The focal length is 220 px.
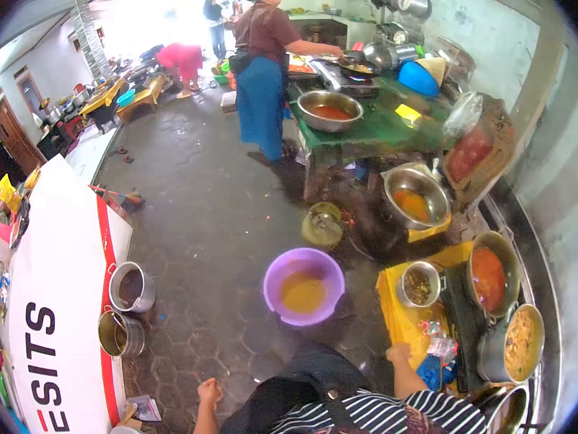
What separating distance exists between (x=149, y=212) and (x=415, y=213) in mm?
1982

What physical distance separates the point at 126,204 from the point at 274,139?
136.4 cm

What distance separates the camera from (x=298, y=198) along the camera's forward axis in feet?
5.575

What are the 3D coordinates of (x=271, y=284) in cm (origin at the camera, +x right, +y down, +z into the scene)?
(-9.4, 36.0, 115.8)

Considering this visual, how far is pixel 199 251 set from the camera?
1.442m

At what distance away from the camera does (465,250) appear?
102.4cm

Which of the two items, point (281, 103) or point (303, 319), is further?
point (281, 103)

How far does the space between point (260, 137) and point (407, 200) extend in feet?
3.814

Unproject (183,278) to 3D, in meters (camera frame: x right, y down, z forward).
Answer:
(-0.703, 0.411, 1.328)

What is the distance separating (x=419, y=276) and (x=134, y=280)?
163.9 cm

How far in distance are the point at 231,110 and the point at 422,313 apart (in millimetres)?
2383

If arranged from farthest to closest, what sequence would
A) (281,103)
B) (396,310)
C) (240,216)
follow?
(240,216), (281,103), (396,310)

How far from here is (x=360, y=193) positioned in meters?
1.667

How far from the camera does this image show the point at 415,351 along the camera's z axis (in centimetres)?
77.7

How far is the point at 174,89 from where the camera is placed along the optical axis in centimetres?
251.2

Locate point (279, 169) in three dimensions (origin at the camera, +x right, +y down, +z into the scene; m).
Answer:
(-0.081, -0.384, 1.792)

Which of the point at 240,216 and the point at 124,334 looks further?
the point at 240,216

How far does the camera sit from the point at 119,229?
132.7 cm

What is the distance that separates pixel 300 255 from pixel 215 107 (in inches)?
87.27

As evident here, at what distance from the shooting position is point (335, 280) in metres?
1.130

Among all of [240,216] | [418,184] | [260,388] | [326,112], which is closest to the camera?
[260,388]

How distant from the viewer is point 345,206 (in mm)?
1633

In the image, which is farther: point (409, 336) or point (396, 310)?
point (396, 310)
